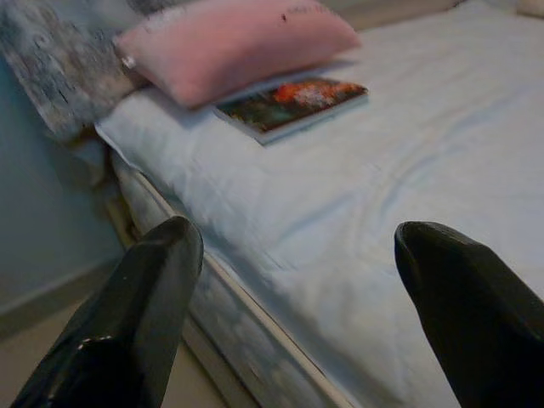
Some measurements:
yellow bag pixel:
no yellow bag in this image
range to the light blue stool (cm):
light blue stool not found
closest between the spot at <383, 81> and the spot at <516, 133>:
spot at <516, 133>
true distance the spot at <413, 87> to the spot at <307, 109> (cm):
19
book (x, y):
<289, 101>
